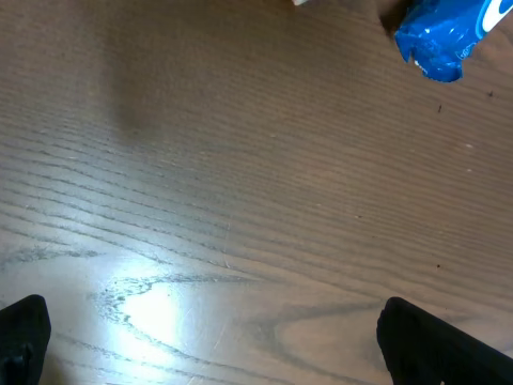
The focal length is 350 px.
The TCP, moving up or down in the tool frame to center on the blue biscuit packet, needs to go 2.8 inches up.
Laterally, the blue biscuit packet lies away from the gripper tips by 4.9 inches right.
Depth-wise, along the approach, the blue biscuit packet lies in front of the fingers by 5.3 inches.
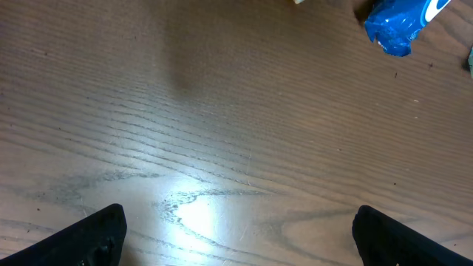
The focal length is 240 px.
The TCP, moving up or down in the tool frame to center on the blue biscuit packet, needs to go 2.8 inches up.
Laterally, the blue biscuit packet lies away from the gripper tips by 4.9 inches right.
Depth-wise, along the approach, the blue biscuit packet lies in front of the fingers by 5.2 inches.
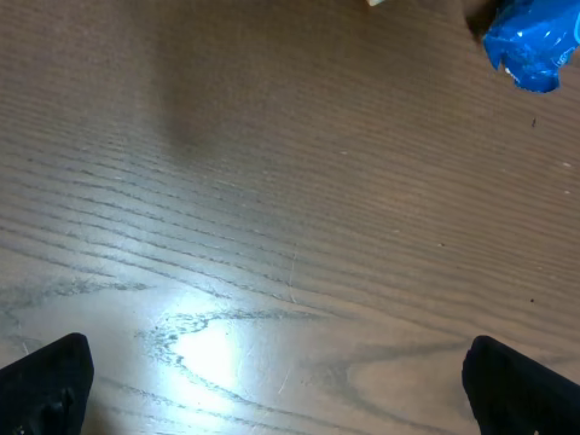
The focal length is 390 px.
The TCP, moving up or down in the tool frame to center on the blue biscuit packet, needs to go 2.8 inches up.
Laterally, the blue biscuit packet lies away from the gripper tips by 4.9 inches right.
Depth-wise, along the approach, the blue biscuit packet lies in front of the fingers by 5.3 inches.
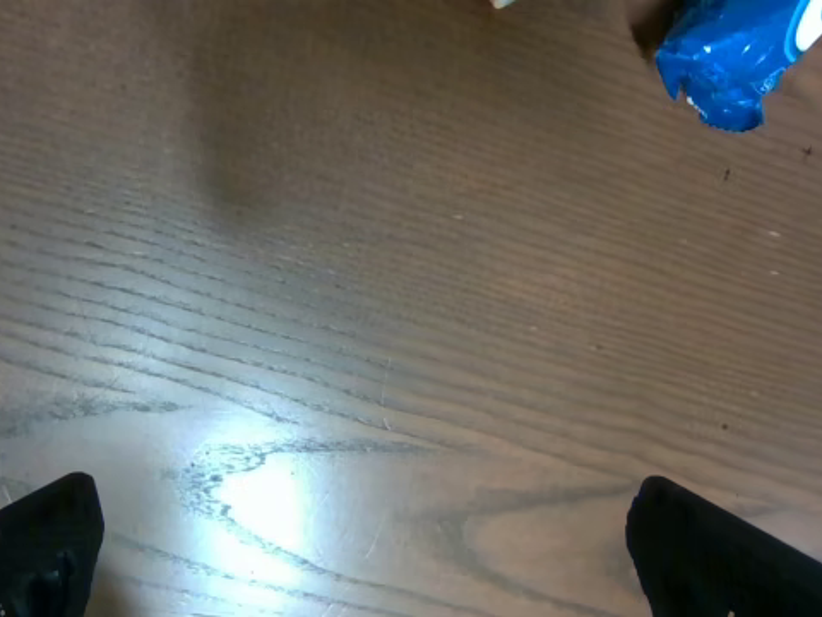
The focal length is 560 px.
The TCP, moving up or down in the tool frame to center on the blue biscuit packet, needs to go 2.8 inches up.
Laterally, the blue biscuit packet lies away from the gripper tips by 4.9 inches right.
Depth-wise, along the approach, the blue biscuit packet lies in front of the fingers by 5.3 inches.
